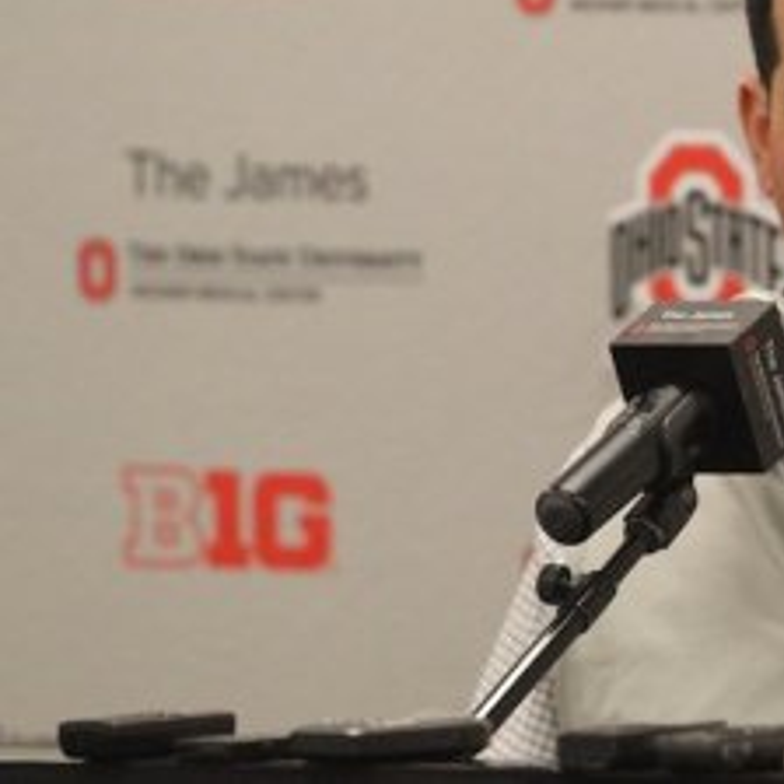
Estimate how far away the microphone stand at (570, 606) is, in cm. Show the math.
Endpoints: (692, 478), (473, 715)
Physical size ~ 10.7 cm
Apparent size = sqrt((692 - 473)**2 + (715 - 478)**2) = 323 px
Focal length ~ 12900 px
Depth = focal length * physical size / apparent size = 12900 * 10.7 / 323 = 427.3 cm
